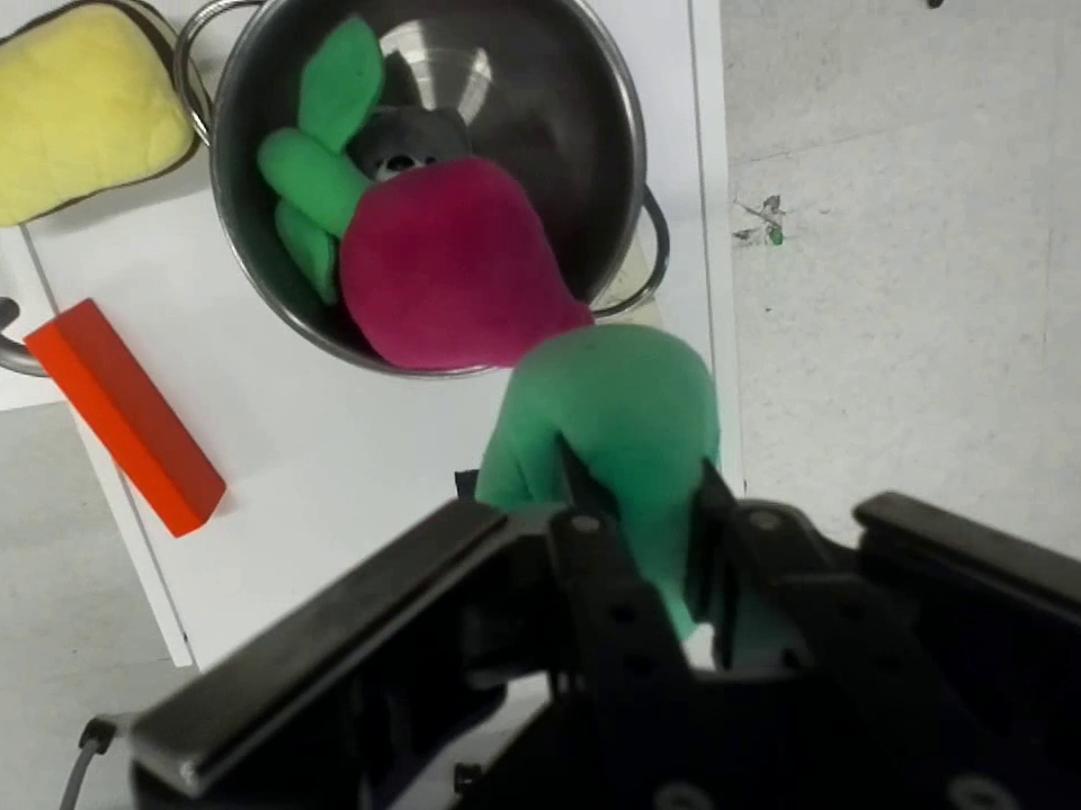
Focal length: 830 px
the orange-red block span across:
2.8 cm
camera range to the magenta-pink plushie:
21.6 cm
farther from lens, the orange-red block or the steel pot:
the orange-red block
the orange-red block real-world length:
8.9 cm
